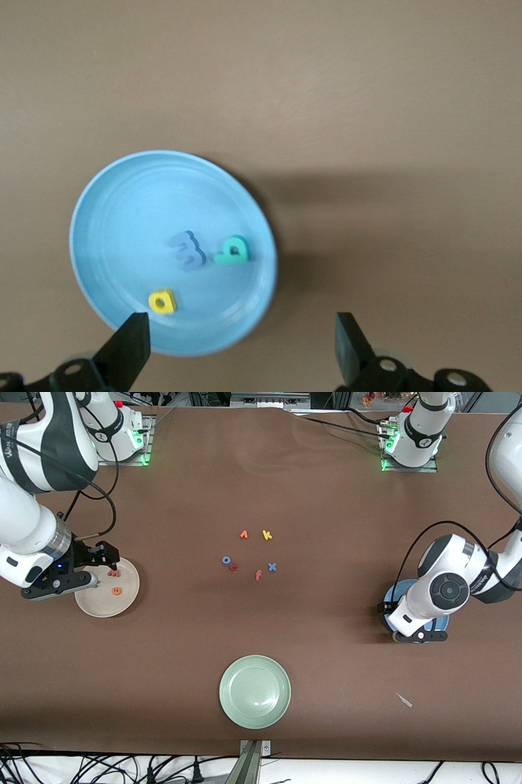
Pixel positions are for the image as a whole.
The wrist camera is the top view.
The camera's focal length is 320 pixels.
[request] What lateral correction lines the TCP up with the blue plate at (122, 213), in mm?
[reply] left: 124
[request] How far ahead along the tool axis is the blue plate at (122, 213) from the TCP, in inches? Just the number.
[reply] 5.5
